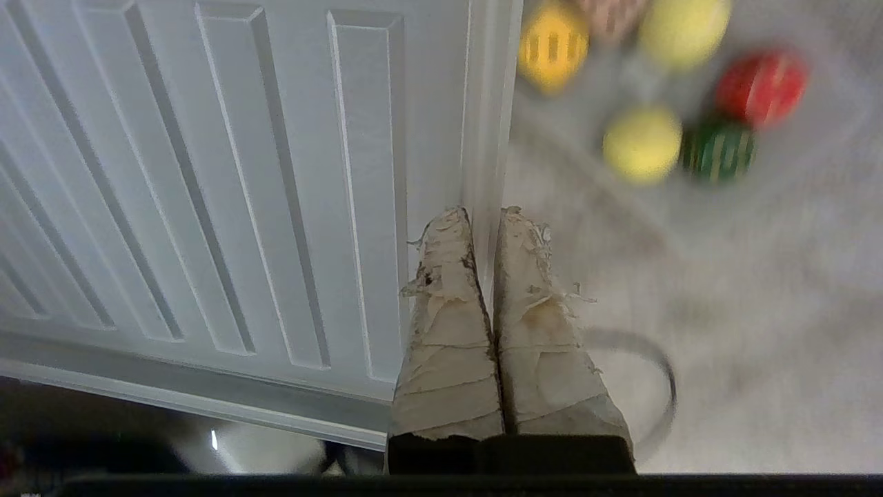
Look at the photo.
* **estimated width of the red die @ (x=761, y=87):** 0.060 m
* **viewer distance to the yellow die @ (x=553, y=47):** 0.342 m
